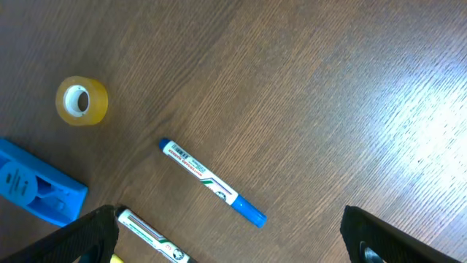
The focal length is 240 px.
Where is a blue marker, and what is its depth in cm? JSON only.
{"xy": [172, 150], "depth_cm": 25.3}
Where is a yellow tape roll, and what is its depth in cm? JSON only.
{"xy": [76, 85], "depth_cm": 26.3}
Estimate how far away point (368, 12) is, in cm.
22.4
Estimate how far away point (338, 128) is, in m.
0.236
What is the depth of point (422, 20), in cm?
21.6
